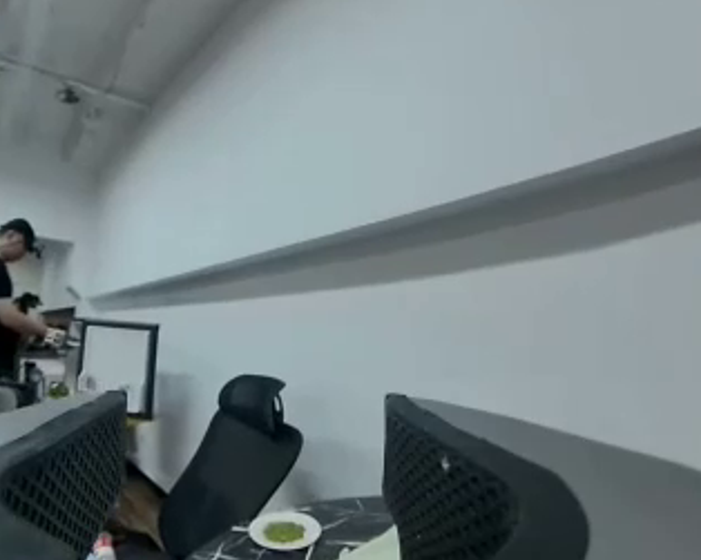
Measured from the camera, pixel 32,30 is 1327 millimeters away.
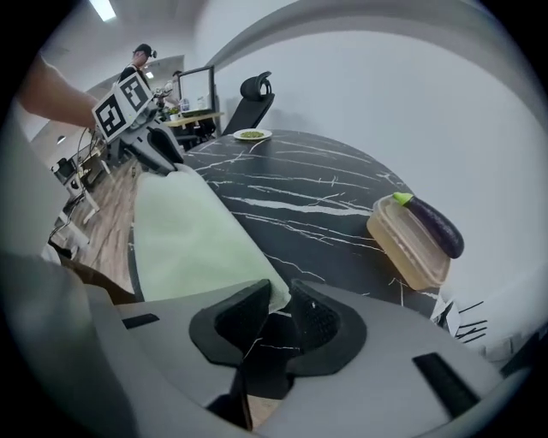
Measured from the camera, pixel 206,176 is 267 millimeters away.
